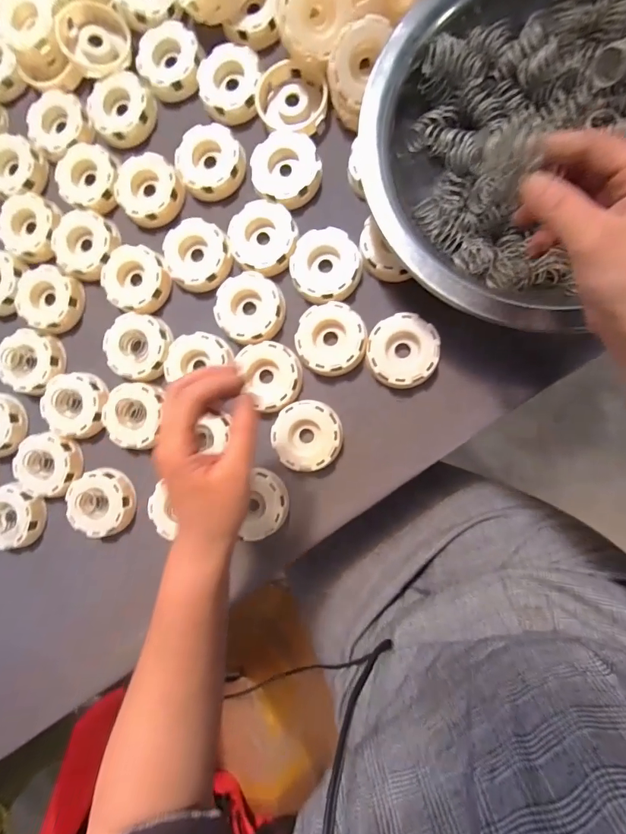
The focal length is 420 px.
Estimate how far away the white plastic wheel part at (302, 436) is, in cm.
40.6
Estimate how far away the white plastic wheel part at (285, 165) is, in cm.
41.1
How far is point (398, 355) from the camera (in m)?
0.384
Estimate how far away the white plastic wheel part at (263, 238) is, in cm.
41.3
